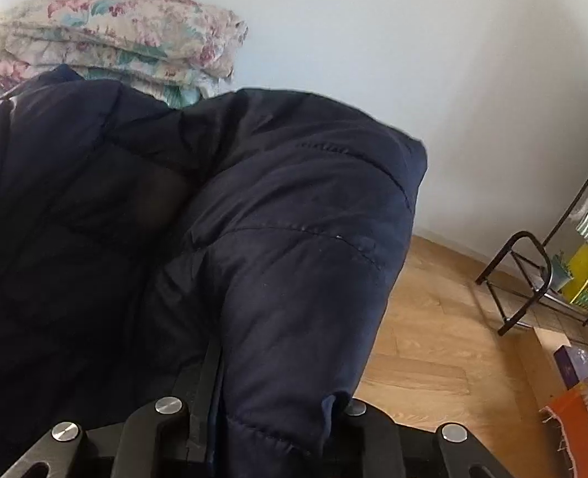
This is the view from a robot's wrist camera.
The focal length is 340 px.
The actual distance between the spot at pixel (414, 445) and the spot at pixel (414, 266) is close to 54.8 inches.
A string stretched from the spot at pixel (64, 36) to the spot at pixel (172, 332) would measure 33.7 inches.
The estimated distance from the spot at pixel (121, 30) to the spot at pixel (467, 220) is 63.6 inches.
